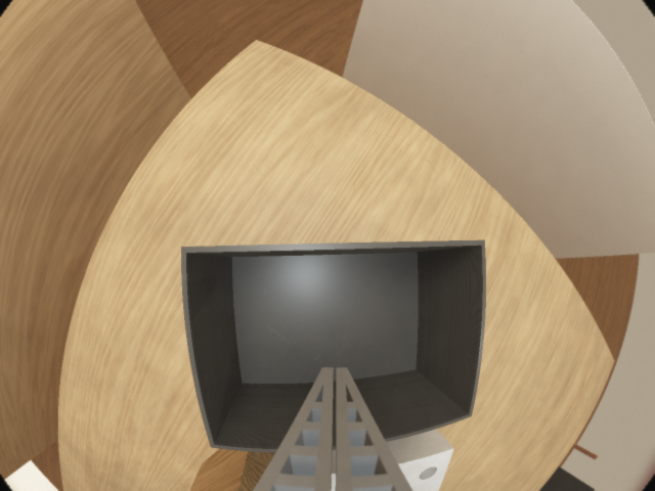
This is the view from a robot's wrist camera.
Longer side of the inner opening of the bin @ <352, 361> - 5.9 inches
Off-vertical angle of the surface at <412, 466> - 89°
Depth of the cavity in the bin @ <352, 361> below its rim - 3.2 inches
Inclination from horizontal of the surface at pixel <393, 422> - 90°
